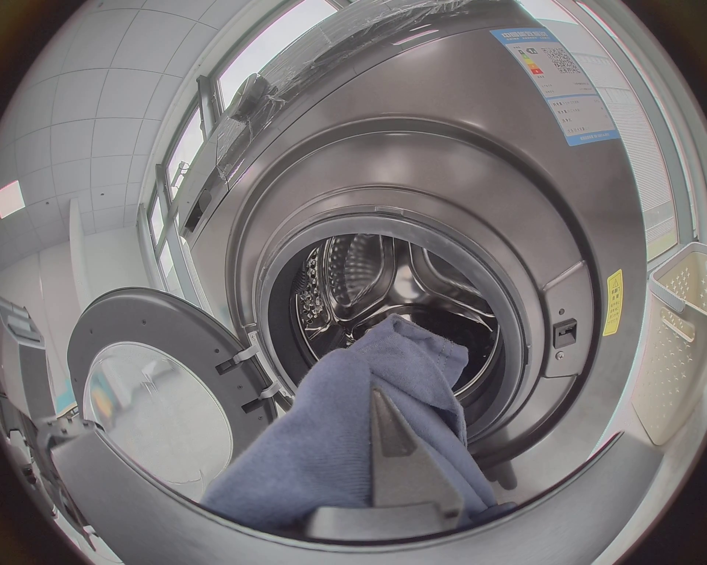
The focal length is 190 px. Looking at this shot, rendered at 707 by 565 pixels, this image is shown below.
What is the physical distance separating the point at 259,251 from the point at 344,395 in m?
0.21

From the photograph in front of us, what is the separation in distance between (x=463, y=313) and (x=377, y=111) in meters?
0.43

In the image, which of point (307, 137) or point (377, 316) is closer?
point (307, 137)

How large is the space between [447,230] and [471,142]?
0.215 feet

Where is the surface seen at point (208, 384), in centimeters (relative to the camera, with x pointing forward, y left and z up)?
(22.5, 22.2, -15.6)

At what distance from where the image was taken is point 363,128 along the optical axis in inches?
4.91

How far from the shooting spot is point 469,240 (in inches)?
4.86

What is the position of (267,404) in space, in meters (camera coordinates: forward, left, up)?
(0.261, 0.142, -0.200)

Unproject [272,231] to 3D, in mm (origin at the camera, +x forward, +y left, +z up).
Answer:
(203, 93, 57)

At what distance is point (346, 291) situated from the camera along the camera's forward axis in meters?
0.54

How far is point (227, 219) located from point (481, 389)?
408 millimetres

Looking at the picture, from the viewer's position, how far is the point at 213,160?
20.3cm

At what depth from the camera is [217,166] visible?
7.82 inches

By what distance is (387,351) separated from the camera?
0.10 m

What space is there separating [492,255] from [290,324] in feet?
0.94

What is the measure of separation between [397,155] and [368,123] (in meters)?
0.04

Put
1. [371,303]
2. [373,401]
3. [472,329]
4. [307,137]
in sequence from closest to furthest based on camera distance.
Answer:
[373,401] → [307,137] → [472,329] → [371,303]

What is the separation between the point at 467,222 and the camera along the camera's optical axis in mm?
122

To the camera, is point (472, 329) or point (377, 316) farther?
point (377, 316)

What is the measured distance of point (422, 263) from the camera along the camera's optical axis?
0.41 m

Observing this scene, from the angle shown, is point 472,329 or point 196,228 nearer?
point 196,228

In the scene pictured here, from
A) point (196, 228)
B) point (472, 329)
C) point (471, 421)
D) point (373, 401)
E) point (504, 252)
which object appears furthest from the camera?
point (472, 329)

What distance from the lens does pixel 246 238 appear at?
0.22m
